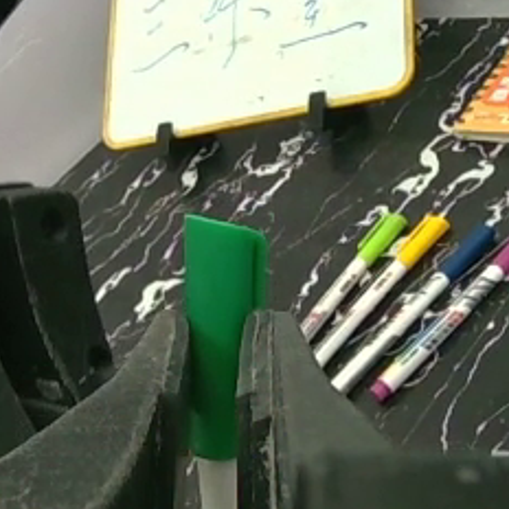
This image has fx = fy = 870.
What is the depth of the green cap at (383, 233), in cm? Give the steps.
True size ~ 3.8 cm
Edge pixels: (362, 261), (398, 216)
Size in the image = sqrt((398 - 362)**2 + (261 - 216)**2) = 58 px
Depth = focal length * true size / size in the image = 870 * 3.8 / 58 = 57.0 cm
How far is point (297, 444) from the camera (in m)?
0.085
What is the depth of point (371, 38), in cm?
65.3
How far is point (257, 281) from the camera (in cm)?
14.3
